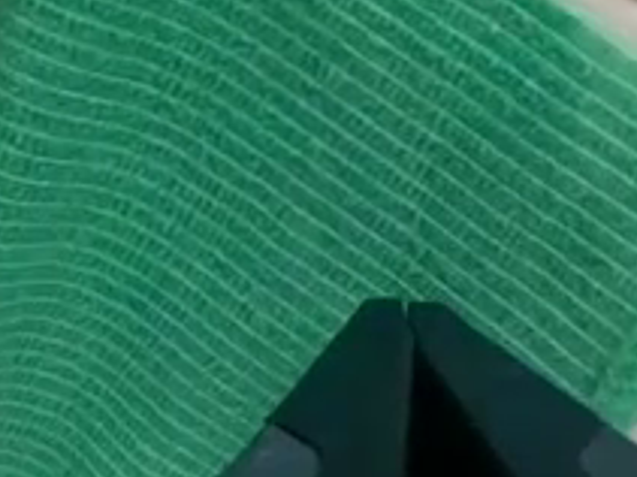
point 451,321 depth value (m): 0.10
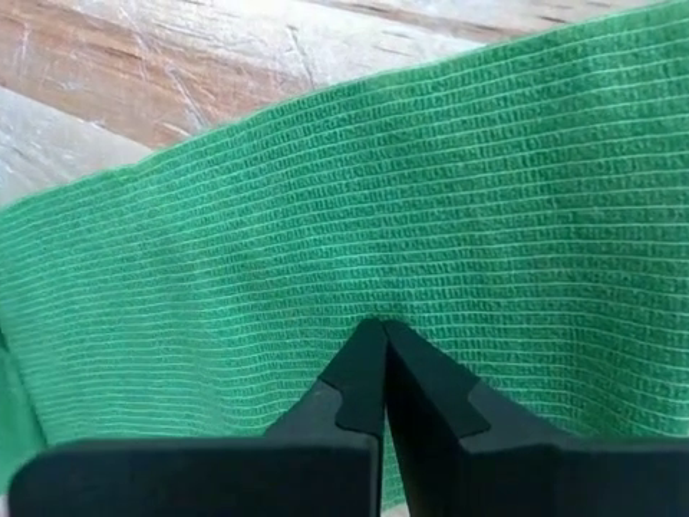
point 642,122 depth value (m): 0.07
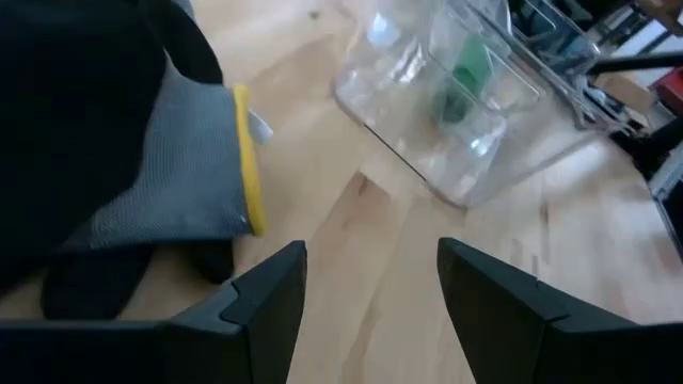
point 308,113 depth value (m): 0.23
